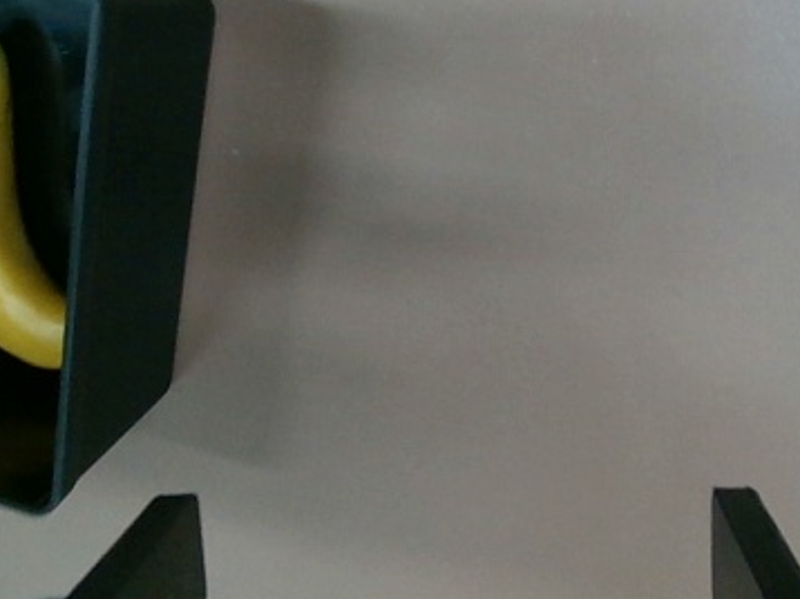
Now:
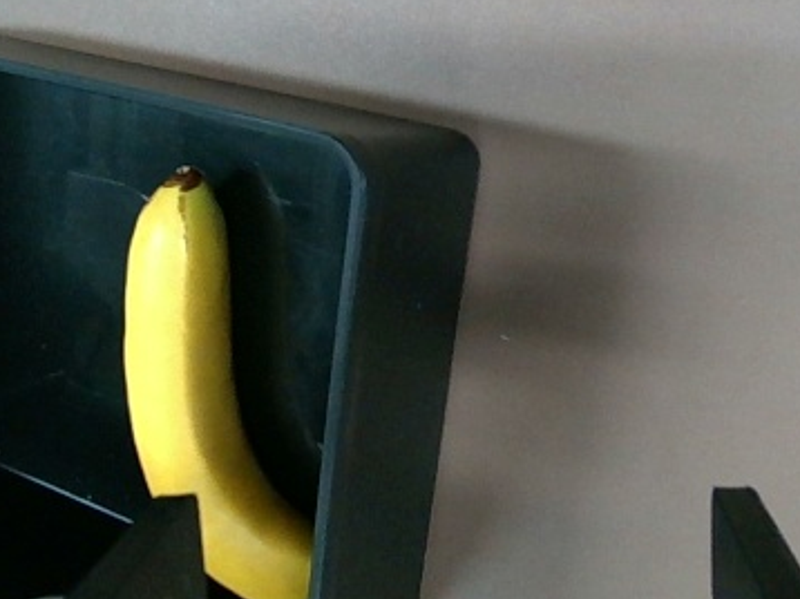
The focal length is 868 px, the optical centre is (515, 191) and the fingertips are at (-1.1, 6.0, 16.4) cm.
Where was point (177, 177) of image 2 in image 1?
out of view
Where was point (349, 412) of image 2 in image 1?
[94, 204]
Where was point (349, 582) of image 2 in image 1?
[100, 345]
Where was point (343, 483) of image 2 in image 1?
[90, 264]
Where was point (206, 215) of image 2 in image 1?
out of view
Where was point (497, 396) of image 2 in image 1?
[234, 203]
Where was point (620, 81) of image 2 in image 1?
out of view
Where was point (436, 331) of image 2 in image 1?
[180, 143]
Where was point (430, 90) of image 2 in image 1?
out of view
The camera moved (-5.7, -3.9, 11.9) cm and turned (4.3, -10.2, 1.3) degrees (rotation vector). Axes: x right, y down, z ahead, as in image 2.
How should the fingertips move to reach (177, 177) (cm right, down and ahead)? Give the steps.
Match in image 1: out of view, so can't triangulate
Depth by eye ≈ 34.7 cm
Right of the camera = (x - centre x) * depth / focal length = (177 - 515) * 34.7 / 868 = -13.5 cm
Down from the camera = (y - centre y) * depth / focal length = (177 - 191) * 34.7 / 868 = -0.6 cm
From the fingertips = (right, down, depth) - fingertips = (-13.5, -0.6, 34.7) - (-1.1, 6.0, 16.4) = (-12.4, -6.6, 18.3) cm
Would closing now pinch that exact spot? no
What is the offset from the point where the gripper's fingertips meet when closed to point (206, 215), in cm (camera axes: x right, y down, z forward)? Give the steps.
Match in image 1: out of view, so can't triangulate
Depth by eye ≈ 34.7 cm
Right of the camera = (x - centre x) * depth / focal length = (206 - 515) * 34.7 / 868 = -12.4 cm
Down from the camera = (y - centre y) * depth / focal length = (215 - 191) * 34.7 / 868 = 1.0 cm
From the fingertips = (right, down, depth) - fingertips = (-12.4, 1.0, 34.7) - (-1.1, 6.0, 16.4) = (-11.3, -5.0, 18.3) cm
Would closing now pinch that exact spot? no
